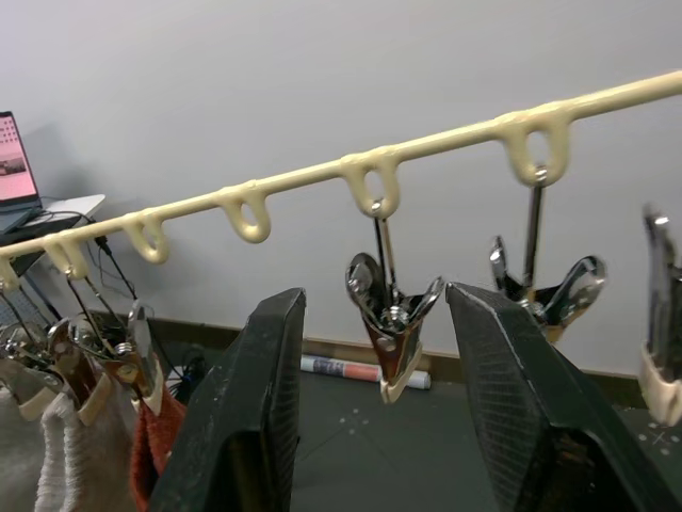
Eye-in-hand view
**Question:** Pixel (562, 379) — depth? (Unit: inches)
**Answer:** approx. 2.6 in

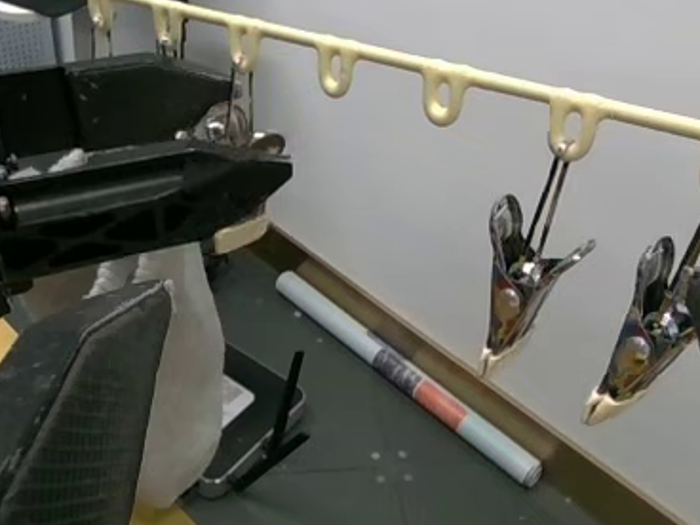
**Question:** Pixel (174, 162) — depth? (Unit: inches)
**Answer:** approx. 6.8 in

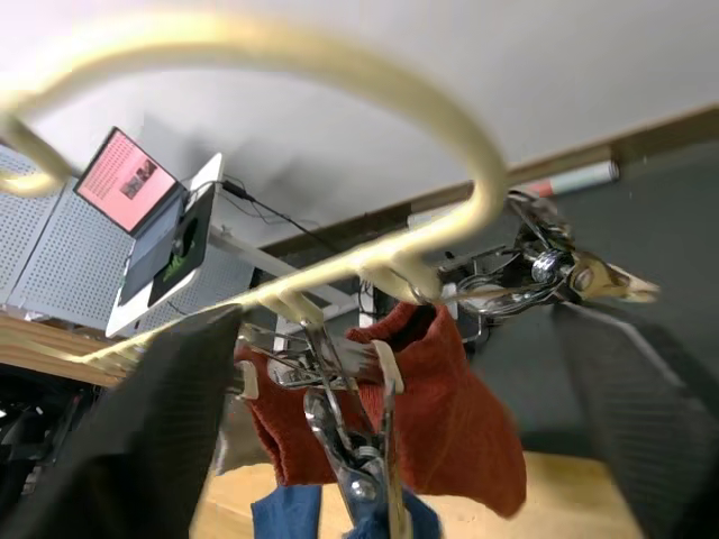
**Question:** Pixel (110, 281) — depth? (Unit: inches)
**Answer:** approx. 56.7 in

